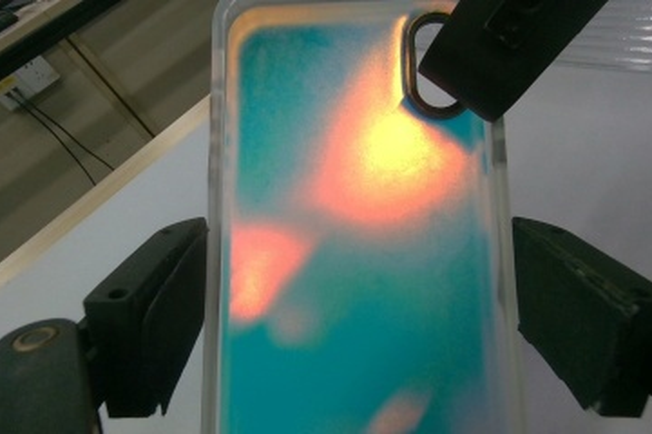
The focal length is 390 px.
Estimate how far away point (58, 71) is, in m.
1.19
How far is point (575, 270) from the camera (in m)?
0.07
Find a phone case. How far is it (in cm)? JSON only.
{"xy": [354, 339], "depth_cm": 8.5}
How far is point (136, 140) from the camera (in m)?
1.41
